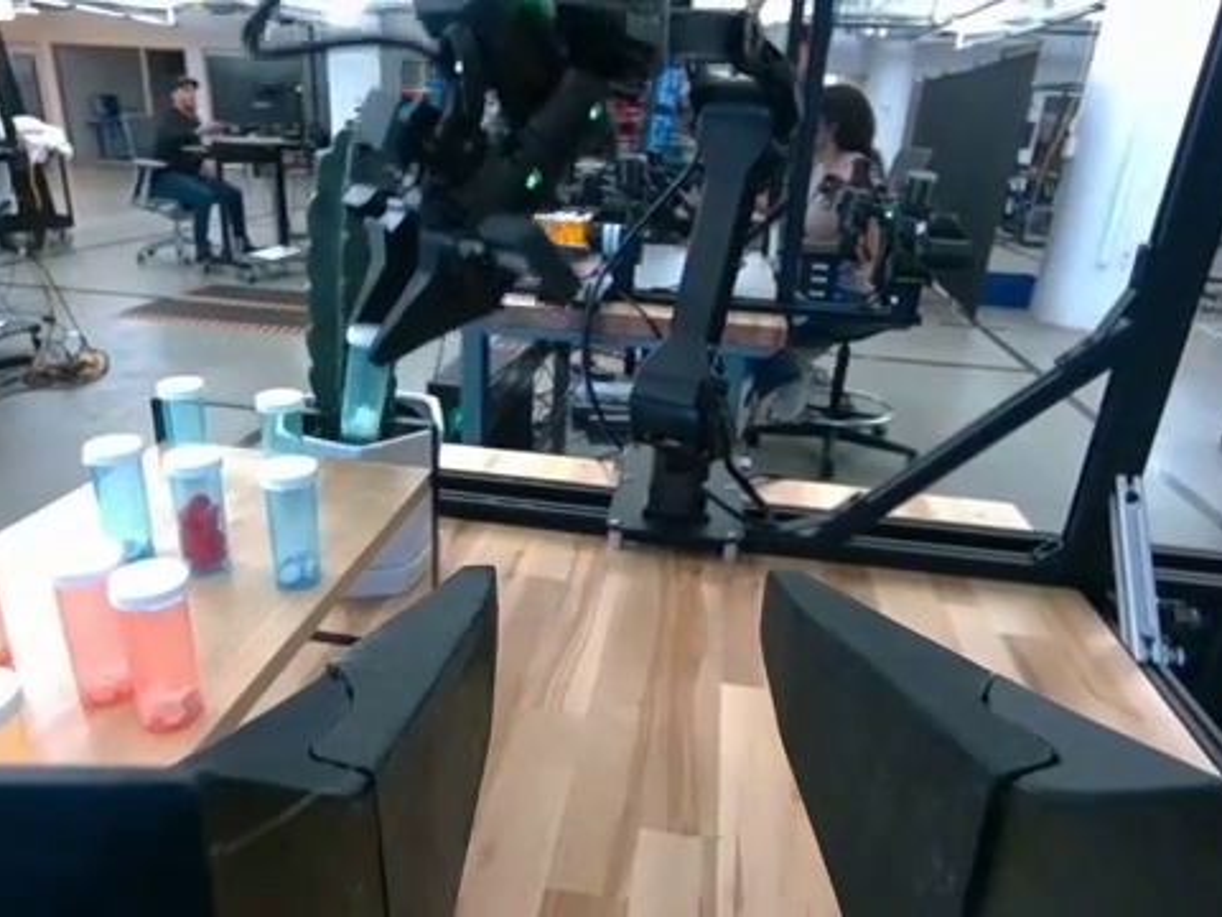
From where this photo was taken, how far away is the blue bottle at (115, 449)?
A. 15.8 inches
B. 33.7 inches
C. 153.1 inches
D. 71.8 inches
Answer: A
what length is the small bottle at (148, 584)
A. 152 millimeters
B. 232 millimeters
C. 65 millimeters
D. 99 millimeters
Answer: C
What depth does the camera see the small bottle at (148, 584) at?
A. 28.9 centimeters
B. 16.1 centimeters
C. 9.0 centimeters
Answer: A
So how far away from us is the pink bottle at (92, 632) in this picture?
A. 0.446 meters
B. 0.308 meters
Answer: B
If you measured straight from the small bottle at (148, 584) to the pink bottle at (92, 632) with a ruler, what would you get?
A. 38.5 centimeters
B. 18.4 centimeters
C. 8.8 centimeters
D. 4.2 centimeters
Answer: D
